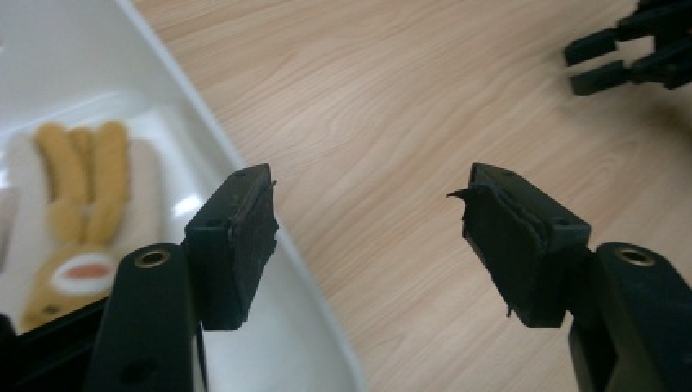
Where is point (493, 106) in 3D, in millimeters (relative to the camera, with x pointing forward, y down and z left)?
(324, -82, -135)

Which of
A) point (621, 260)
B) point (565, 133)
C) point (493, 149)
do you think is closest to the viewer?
point (621, 260)

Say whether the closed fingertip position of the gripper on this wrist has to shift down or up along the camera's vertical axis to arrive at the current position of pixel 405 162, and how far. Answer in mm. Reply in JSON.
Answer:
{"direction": "up", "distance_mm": 22}

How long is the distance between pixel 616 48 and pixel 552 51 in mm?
58

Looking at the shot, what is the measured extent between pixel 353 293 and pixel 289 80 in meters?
0.177

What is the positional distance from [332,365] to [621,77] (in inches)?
12.99

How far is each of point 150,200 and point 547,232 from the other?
0.684ft

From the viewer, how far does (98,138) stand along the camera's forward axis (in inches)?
8.55

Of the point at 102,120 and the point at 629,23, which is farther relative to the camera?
the point at 629,23

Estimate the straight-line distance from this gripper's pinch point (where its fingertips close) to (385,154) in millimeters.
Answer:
180

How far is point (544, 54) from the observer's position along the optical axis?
1.190ft

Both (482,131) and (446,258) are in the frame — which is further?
(482,131)

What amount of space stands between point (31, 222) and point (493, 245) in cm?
22.4

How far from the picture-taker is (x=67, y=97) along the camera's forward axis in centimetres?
25.0

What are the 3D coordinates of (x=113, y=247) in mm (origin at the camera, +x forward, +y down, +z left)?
(179, 26, 119)

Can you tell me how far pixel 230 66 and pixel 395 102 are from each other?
0.139 meters

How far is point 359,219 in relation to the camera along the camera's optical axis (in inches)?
10.24

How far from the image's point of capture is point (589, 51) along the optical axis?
0.329 m

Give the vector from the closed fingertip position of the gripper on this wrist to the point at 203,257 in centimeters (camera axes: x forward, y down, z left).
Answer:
(-3.5, 1.7, 3.4)

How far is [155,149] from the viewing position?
240 millimetres

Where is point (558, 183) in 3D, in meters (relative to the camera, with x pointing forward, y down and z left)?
(0.306, -0.011, -0.184)

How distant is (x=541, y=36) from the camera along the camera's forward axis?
373mm

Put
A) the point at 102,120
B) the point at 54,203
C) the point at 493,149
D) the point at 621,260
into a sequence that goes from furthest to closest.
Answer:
the point at 493,149 → the point at 102,120 → the point at 54,203 → the point at 621,260

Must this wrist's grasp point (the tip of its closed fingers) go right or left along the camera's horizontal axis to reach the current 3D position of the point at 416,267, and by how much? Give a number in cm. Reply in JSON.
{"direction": "right", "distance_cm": 4.6}

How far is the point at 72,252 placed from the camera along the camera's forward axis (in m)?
0.165

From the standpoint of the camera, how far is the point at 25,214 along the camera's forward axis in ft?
0.614
